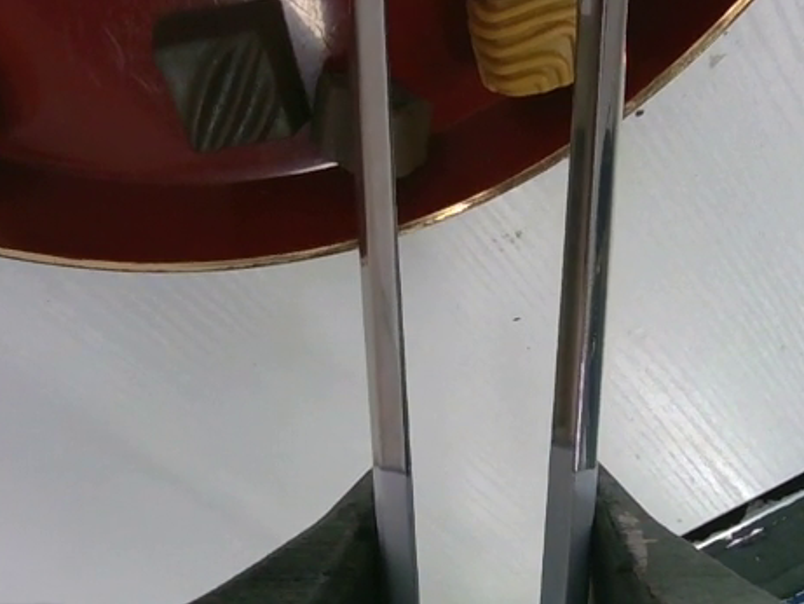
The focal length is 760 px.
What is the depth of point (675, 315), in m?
0.223
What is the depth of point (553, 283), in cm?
21.2
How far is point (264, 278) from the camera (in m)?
0.203
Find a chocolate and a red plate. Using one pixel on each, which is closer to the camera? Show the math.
Chocolate: pixel (222, 48), depth ≈ 15.0 cm
Red plate: pixel (93, 194), depth ≈ 17.5 cm
Compare the depths: 15.0 < 17.5
Closer to the camera: chocolate
